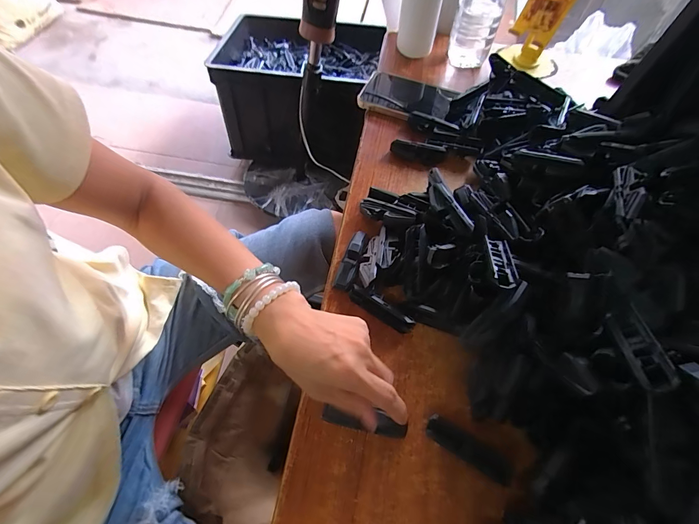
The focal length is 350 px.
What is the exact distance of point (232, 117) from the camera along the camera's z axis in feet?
3.518

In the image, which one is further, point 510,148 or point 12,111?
point 510,148

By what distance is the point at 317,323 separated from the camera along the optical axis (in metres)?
0.290

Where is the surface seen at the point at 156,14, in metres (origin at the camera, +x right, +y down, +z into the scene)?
(-1.022, -1.309, 1.834)

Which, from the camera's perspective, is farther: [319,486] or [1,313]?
[319,486]

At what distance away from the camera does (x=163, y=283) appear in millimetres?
447

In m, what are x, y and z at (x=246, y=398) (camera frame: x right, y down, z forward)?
(-0.176, 0.235, 0.594)

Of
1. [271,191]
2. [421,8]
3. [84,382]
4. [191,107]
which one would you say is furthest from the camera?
[191,107]

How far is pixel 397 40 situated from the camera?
61.6cm

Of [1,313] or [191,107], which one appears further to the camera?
[191,107]

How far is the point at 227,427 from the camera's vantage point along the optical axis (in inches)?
22.06

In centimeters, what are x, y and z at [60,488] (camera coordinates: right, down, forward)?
(-24.8, 19.5, 29.8)

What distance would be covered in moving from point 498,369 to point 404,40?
0.569 metres

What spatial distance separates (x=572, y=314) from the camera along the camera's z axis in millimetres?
281

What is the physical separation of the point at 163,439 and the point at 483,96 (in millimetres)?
672

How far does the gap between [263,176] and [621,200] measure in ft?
3.337

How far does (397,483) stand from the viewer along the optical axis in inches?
11.50

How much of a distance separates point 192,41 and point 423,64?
5.115 ft

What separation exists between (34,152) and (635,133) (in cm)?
52.1

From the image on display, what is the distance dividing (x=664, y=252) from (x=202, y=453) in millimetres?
582

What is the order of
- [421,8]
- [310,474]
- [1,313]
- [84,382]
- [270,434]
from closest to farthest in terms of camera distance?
[1,313] < [84,382] < [310,474] < [421,8] < [270,434]

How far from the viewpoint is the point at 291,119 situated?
1.134 meters

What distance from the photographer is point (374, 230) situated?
0.399 meters
